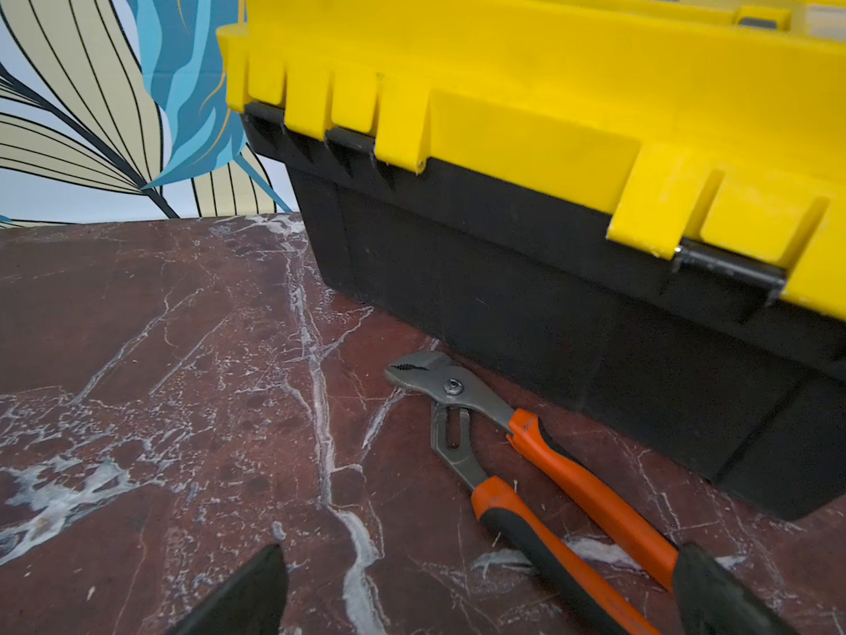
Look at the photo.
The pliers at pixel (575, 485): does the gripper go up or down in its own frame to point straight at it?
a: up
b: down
b

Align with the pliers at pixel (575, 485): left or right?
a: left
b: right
b

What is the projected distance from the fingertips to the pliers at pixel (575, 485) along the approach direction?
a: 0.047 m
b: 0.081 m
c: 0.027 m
b

